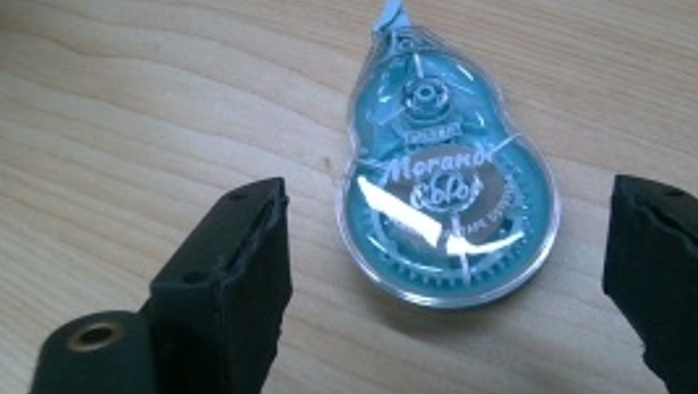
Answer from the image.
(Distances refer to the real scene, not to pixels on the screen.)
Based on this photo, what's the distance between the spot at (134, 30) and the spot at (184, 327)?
153 mm.
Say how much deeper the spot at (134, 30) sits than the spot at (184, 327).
125 mm.
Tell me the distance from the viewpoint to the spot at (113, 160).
168 mm.
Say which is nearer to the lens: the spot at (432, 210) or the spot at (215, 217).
The spot at (215, 217).
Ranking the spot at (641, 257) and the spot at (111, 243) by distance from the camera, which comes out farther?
The spot at (111, 243).
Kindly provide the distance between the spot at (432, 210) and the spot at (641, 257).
52 mm.
